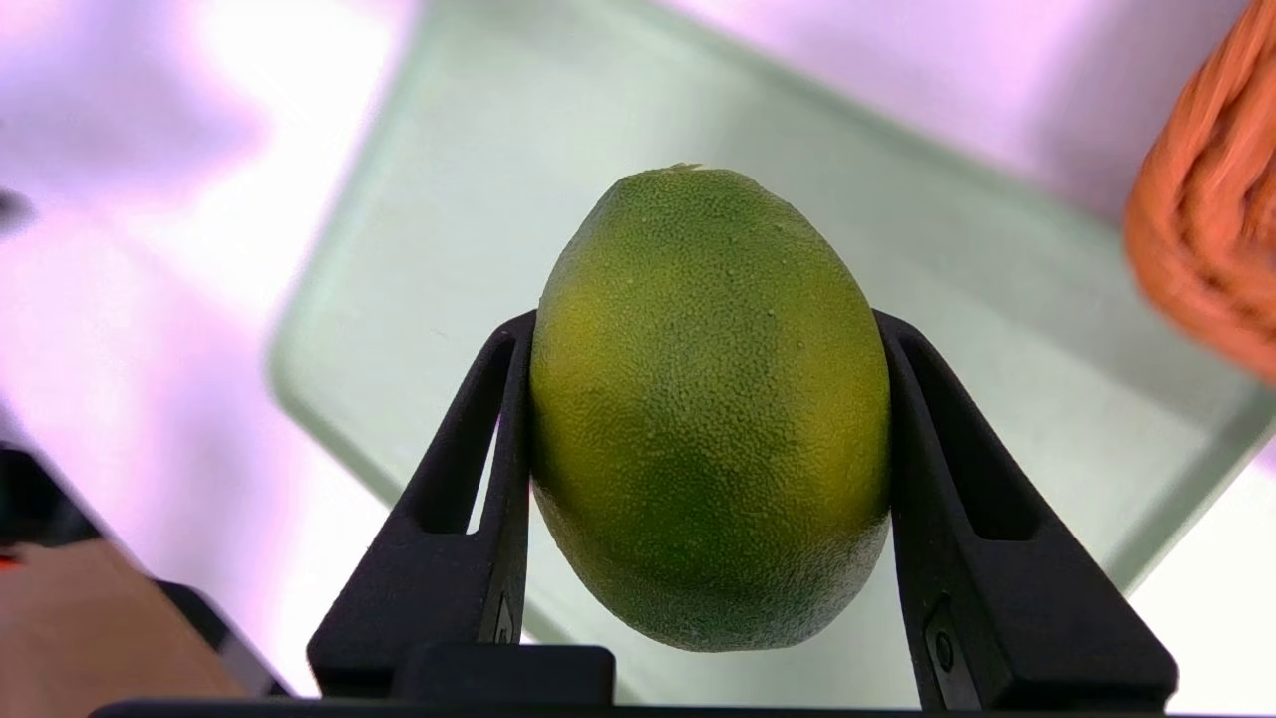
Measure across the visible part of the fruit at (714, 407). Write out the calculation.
Actual size ≈ 6.0 cm
Edges: (533, 407), (888, 407)
Apparent size = 888 - 533 = 355 px
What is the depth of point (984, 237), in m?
0.25
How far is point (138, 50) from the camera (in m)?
0.40
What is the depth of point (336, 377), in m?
0.35
